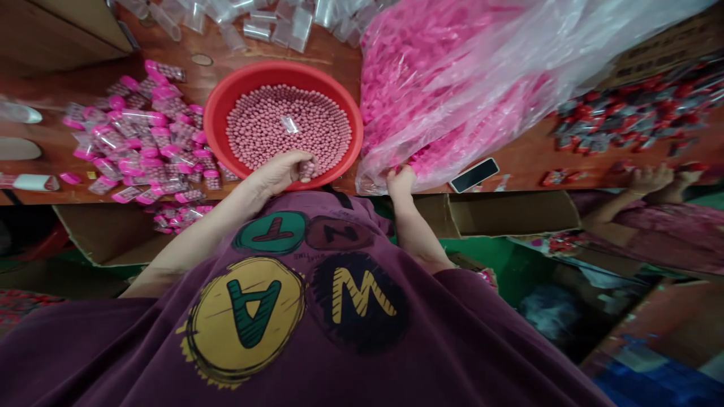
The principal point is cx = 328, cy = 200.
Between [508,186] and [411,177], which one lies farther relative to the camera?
[508,186]

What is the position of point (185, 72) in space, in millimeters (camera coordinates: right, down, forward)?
(-318, -378, 396)

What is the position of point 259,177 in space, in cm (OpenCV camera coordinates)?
(-11.1, -4.9, 28.5)

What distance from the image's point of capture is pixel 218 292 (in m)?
0.130

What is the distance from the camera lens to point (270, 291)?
0.150 metres

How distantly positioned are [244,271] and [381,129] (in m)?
0.463

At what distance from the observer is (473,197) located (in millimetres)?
991

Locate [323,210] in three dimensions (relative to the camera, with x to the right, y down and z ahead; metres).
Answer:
(-0.009, 0.020, 0.274)

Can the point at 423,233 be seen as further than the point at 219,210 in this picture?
Yes

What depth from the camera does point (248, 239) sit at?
0.627 ft

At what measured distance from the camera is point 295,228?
0.213 metres

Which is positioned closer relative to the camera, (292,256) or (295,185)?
(292,256)

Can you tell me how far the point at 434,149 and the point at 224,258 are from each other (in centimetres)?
56.1

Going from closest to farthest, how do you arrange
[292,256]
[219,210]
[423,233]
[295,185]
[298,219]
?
[292,256] → [298,219] → [219,210] → [423,233] → [295,185]

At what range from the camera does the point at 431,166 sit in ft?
1.739

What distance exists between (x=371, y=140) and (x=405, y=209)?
253mm

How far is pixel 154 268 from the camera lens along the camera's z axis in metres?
0.240

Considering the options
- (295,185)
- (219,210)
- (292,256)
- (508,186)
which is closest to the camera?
(292,256)

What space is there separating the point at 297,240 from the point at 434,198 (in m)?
0.664

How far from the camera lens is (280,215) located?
0.784ft

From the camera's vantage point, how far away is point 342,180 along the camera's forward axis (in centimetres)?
56.1

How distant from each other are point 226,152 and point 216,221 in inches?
9.05

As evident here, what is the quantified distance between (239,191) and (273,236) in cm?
14.2
